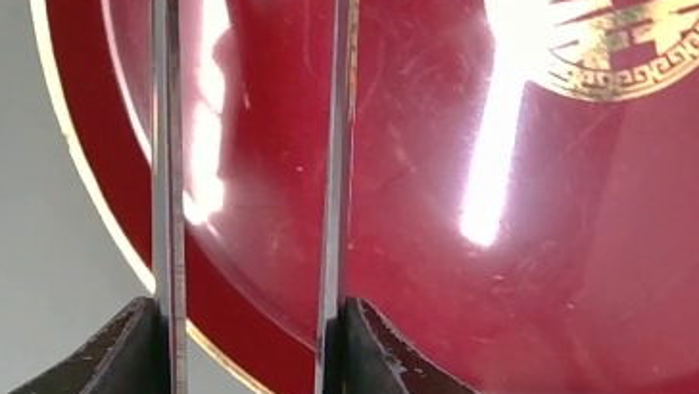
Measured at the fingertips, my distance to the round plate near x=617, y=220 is 13cm.
